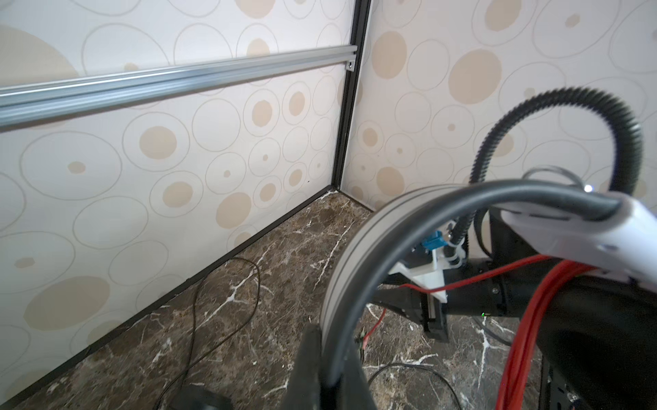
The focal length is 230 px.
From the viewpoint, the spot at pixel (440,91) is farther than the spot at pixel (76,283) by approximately 17 centimeters.
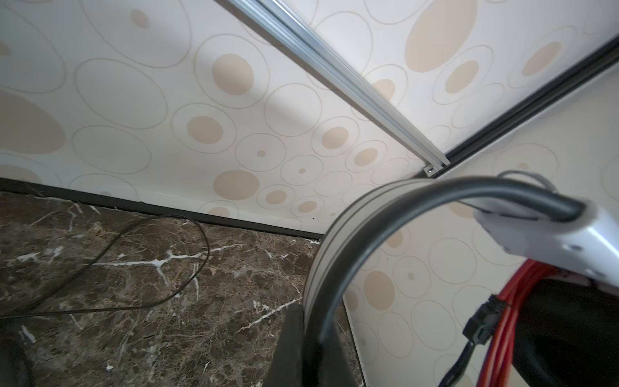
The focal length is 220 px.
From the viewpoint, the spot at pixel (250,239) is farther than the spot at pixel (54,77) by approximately 30 centimeters.
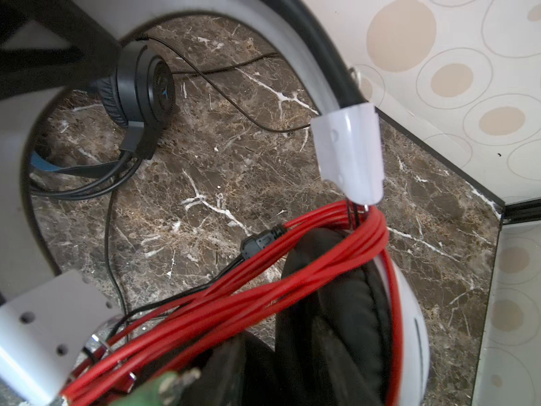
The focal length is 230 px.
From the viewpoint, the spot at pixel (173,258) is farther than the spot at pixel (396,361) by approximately 23 centimeters.
